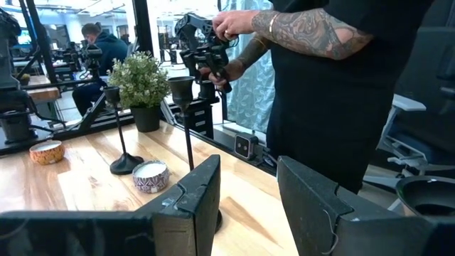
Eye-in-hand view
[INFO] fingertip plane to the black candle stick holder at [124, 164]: 33.2 centimeters.
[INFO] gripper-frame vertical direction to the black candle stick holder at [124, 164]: Down.
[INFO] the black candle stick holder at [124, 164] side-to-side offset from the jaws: Left: 23.3 centimeters.
